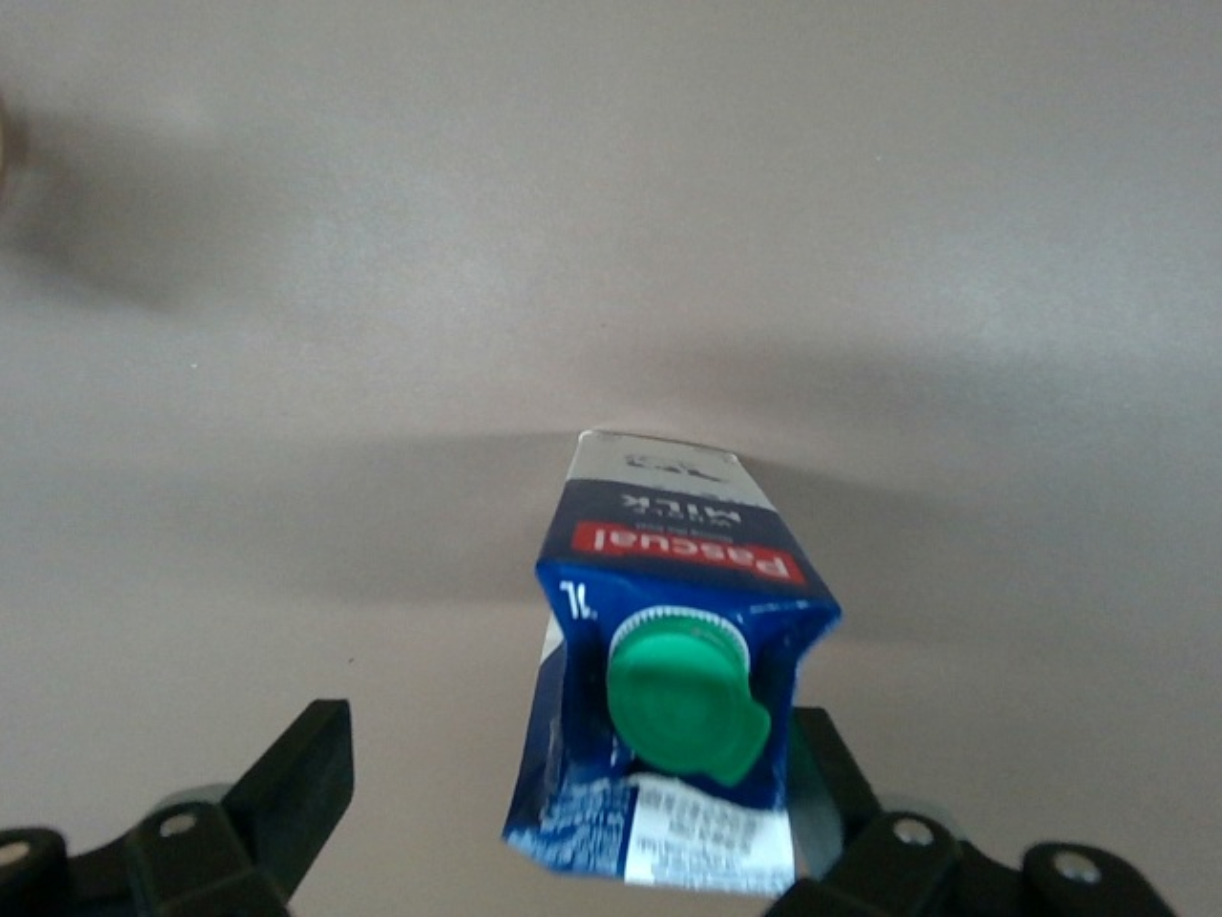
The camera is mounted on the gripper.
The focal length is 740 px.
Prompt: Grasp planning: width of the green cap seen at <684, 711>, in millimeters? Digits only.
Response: 34

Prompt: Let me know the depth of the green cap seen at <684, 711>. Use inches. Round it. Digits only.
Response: 6

